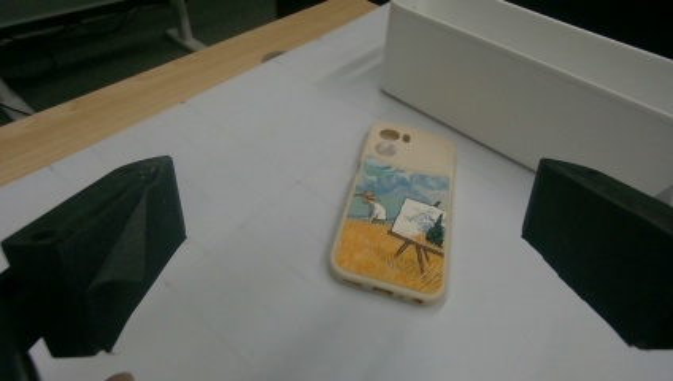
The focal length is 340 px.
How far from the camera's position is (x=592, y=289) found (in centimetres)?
7.9

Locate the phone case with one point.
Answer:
[397, 215]

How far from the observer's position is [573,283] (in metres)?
0.083

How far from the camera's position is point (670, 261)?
0.212ft

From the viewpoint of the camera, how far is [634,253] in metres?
0.070

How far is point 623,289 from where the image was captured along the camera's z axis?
7.3cm

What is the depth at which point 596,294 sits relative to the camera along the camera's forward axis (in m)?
0.078
